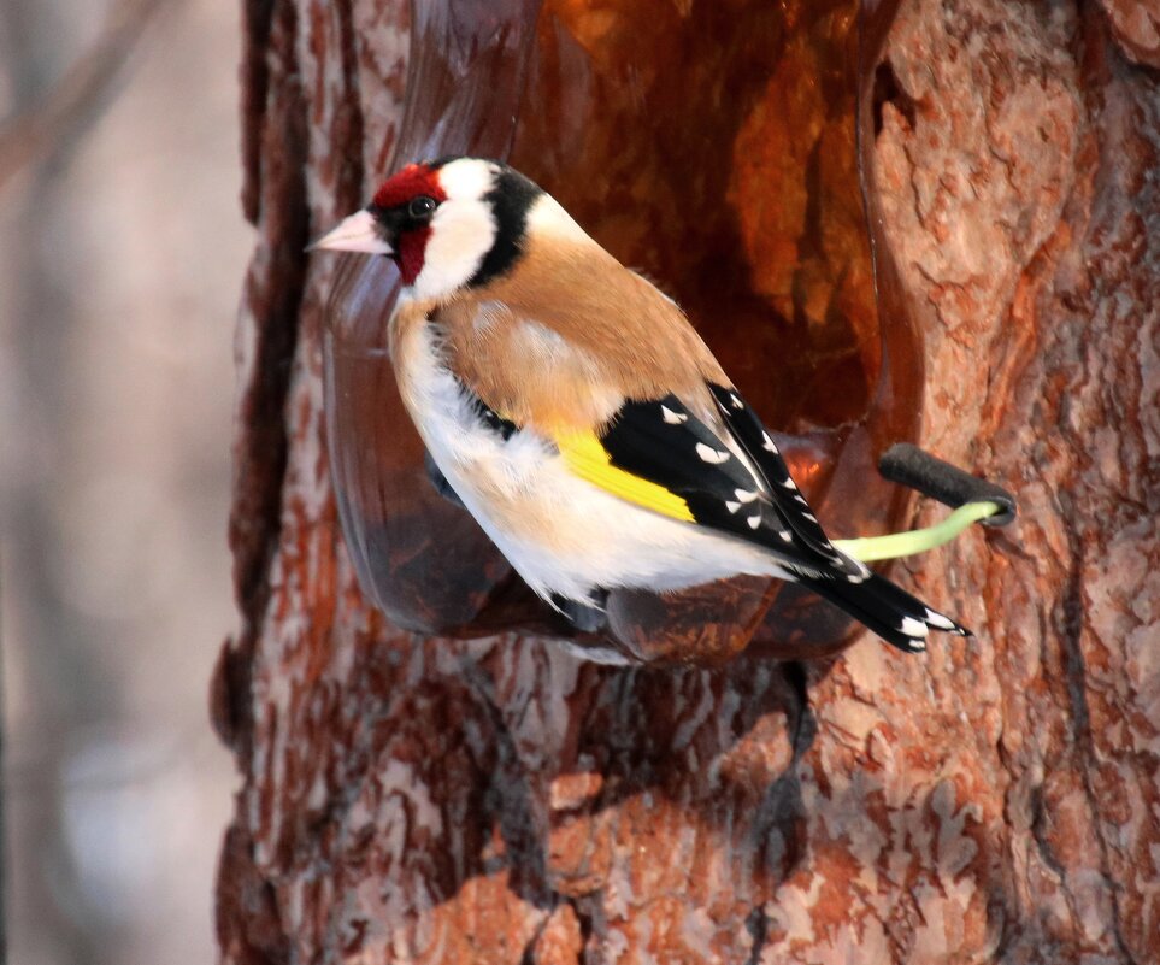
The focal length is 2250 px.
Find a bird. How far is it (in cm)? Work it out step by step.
Pixel: (589, 406)
Endpoints: (372, 204), (912, 652)
Apparent size = √((912 - 372)² + (652 - 204)²) = 702 px
Real size ≈ 11.2 cm
Distance = focal length × real size / apparent size = 2250 × 11.2 / 702 = 35.9 cm
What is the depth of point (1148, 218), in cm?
45.8
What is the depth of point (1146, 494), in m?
0.46
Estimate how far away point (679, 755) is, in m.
0.47
